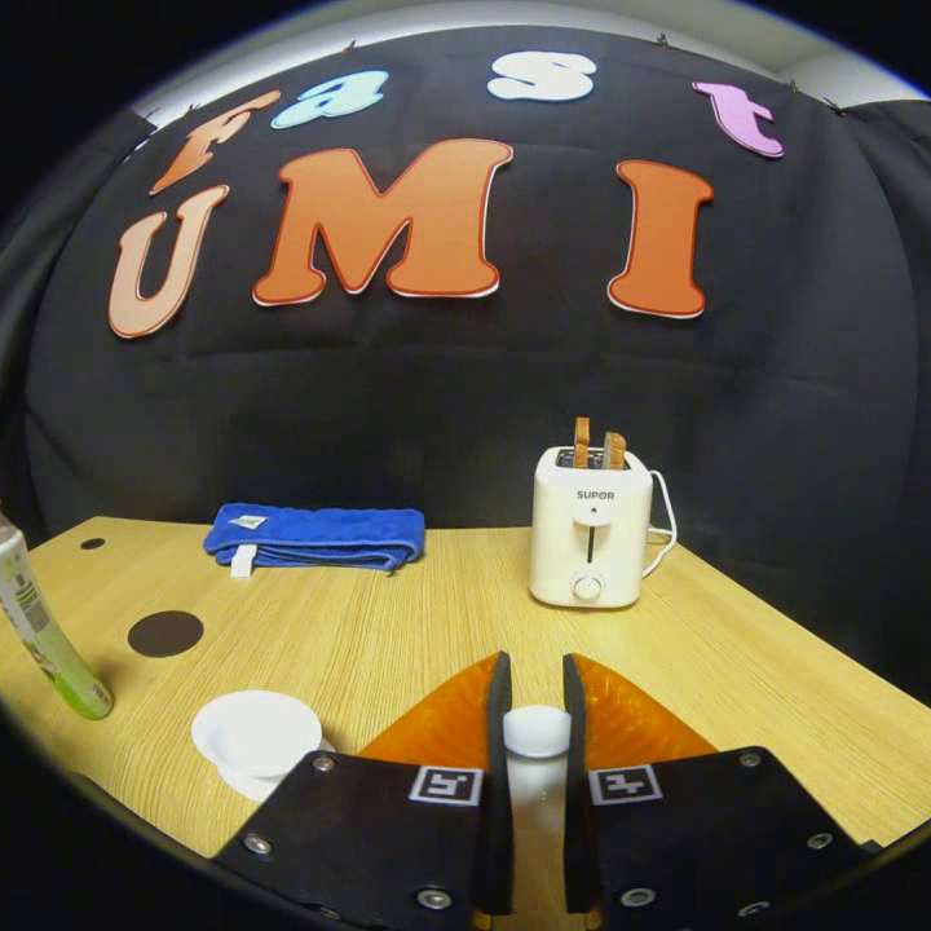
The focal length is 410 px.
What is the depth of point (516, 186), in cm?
48.2
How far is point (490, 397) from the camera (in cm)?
61.5
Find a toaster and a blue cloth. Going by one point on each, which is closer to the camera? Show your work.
Toaster: at (594, 502), depth ≈ 40.4 cm
Blue cloth: at (335, 534), depth ≈ 56.7 cm
Comparison: 40.4 < 56.7
Answer: toaster
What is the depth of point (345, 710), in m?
0.25
